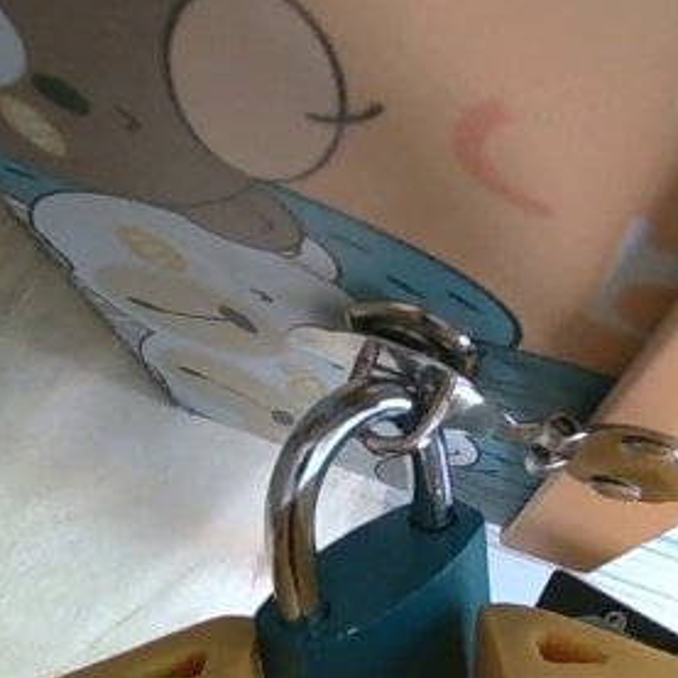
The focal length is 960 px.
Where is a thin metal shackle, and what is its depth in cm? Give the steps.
Location: (353, 407)
Opposite edges: (275, 578), (372, 381)
Size in pixels = √((372 - 275)² + (578 - 381)²) = 220 px
True size ≈ 2.0 cm
Depth = focal length · true size / size in pixels = 960 · 2.0 / 220 = 8.7 cm
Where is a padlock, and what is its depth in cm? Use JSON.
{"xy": [370, 620], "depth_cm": 8.6}
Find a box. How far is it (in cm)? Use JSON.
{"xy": [304, 15], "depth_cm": 4.8}
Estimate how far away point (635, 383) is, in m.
0.071
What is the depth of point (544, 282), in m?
0.065
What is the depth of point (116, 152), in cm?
7.1
